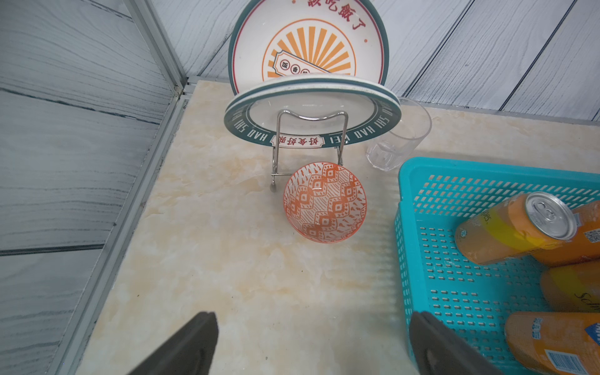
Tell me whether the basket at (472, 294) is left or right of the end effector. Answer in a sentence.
Aligning the TCP with the basket requires a shift to the right.

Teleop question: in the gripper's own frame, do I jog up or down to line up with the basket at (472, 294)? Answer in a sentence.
To aim directly at the basket at (472, 294), the end effector must shift, in its own frame, down.

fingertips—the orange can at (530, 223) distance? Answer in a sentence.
The orange can at (530, 223) sits 27.8 centimetres from the gripper's fingertips.

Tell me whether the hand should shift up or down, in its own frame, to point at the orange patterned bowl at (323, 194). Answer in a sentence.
In the gripper frame, pointing straight at the orange patterned bowl at (323, 194) requires the gripper to move down.

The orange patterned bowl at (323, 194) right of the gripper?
yes

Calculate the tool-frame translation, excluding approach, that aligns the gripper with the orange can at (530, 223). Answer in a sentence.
The sideways and vertical offset from the gripper's axis to the orange can at (530, 223) is 24.3 centimetres right and 3.7 centimetres down.

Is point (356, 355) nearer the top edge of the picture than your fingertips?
No.

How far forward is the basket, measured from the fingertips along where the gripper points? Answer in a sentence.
Along the tool axis, the basket sits beyond the tool tip by 15.1 centimetres.

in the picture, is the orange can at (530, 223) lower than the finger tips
No.

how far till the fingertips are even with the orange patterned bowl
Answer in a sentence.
In the gripper's forward direction, the gap from the tips to the orange patterned bowl measures 23.9 centimetres.

